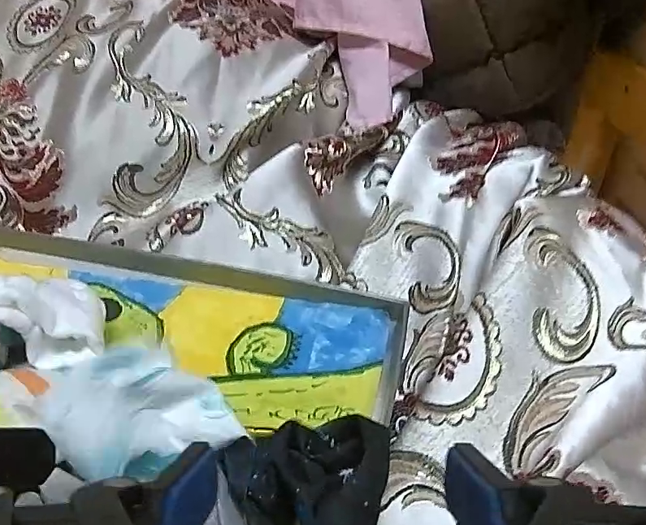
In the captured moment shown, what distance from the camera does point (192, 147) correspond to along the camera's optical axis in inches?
18.62

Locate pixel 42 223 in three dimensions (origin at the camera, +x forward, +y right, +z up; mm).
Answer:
(456, -229, 35)

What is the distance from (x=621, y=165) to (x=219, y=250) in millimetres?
325

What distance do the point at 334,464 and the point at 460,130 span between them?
0.381 metres

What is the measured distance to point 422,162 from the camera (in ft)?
1.494

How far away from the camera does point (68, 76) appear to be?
0.460 meters

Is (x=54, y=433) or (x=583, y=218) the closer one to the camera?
(x=54, y=433)

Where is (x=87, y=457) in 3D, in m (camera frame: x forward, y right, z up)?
(0.215, -0.093, -0.075)

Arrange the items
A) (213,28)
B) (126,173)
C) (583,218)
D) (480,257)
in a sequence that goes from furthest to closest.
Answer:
(213,28), (126,173), (480,257), (583,218)

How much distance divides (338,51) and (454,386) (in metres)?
0.403

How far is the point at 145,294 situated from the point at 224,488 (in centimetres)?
19.0

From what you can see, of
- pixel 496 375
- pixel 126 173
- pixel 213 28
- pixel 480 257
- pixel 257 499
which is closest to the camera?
pixel 257 499

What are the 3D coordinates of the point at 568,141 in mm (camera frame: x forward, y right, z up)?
(523, 227, 116)

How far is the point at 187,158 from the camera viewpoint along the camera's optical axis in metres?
0.473

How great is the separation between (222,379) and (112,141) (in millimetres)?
237

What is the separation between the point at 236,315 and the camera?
0.362 metres

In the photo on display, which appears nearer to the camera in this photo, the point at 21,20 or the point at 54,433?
the point at 54,433

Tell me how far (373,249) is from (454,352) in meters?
0.130

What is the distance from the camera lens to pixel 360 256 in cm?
40.2

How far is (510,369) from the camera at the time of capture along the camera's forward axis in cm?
28.1

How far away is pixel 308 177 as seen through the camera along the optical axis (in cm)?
47.0

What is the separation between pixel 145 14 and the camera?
0.498m
